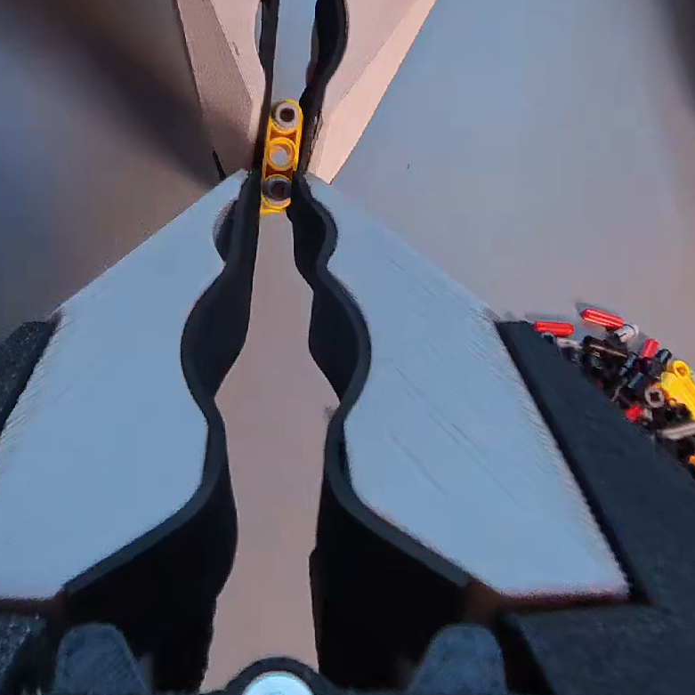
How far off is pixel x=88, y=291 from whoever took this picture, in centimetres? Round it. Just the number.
10
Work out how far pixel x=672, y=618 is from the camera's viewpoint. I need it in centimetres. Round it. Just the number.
7
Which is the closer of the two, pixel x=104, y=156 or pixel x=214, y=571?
pixel x=214, y=571
